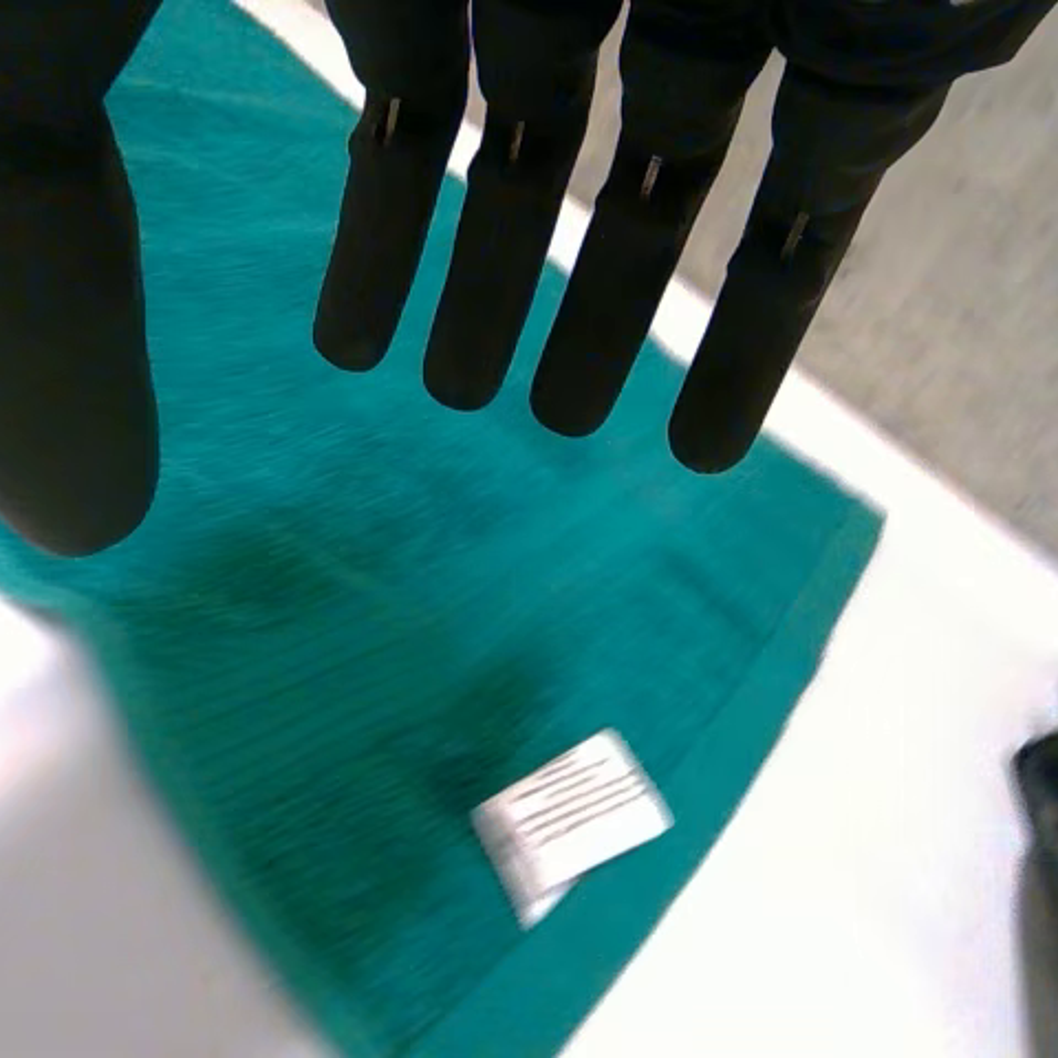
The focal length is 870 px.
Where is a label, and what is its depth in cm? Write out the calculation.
Location: (569, 816)
Opposite edges: (535, 772), (595, 867)
Apparent size = √((595 - 535)² + (867 - 772)²) = 112 px
Real size ≈ 2.6 cm
Depth = focal length × real size / apparent size = 870 × 2.6 / 112 = 20.2 cm
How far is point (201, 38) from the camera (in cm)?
47.4
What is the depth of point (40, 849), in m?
0.166
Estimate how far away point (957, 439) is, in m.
0.560
